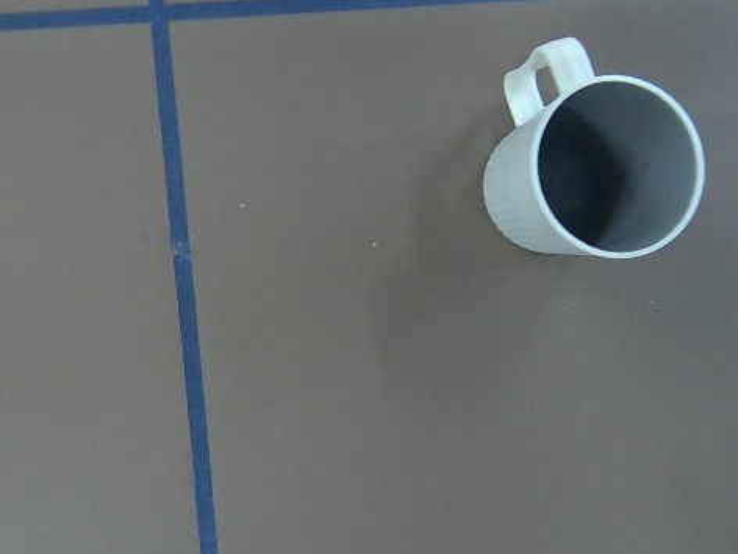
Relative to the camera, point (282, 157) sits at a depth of 41 cm.
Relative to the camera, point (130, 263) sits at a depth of 41 cm.
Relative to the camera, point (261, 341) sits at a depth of 41 cm.
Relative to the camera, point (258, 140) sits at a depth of 41 cm.
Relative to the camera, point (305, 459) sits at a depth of 42 cm.
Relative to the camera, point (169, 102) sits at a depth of 41 cm.
